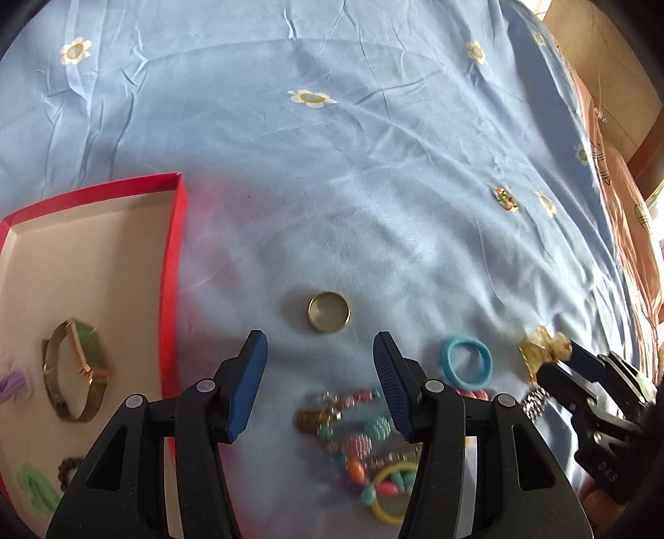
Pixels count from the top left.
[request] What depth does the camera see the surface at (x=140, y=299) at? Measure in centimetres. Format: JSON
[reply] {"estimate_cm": 11.9}
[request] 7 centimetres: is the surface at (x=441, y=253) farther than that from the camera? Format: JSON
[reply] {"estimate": true}
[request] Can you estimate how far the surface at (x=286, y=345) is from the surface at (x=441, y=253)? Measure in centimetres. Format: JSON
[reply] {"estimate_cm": 11.8}
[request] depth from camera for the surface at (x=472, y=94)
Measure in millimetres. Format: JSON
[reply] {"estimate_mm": 277}
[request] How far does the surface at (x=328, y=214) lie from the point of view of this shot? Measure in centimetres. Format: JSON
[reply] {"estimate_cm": 15.7}
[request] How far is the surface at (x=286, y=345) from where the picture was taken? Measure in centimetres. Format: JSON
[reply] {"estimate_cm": 12.8}
